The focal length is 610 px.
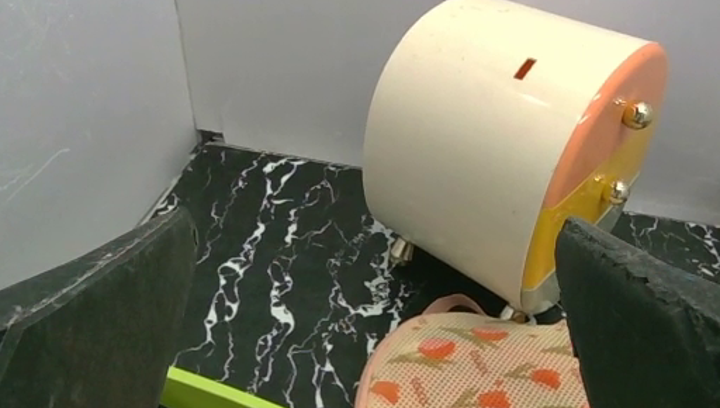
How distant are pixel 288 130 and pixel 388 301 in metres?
0.279

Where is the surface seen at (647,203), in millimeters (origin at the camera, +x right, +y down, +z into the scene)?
(331, -1, 689)

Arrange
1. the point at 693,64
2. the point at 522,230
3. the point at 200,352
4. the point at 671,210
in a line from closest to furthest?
the point at 522,230 < the point at 200,352 < the point at 693,64 < the point at 671,210

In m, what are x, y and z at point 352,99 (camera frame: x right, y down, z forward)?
(-0.008, -0.124, 0.711)

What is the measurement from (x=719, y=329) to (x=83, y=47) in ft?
1.891

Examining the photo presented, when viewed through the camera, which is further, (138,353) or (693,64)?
(693,64)

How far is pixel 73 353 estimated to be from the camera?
0.317ft

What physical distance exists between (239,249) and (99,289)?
524 mm

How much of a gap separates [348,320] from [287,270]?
8.3cm

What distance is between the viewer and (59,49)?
0.516 m

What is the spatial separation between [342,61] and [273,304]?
28.5 centimetres

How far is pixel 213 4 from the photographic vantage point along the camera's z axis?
2.219 ft

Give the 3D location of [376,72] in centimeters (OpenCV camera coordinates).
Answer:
(1.9, -15.0, 68.2)

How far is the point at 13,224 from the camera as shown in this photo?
20.03 inches

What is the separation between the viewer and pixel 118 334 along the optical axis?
0.368 ft

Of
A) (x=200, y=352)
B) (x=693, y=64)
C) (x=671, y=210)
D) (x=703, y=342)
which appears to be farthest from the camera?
(x=671, y=210)

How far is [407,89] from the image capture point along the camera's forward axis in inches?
18.55

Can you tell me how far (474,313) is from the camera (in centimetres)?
55.9

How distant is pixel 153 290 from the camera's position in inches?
5.02

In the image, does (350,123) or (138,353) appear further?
(350,123)

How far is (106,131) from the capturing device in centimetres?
60.4

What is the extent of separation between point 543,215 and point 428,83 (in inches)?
5.22

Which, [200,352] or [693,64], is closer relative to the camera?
[200,352]
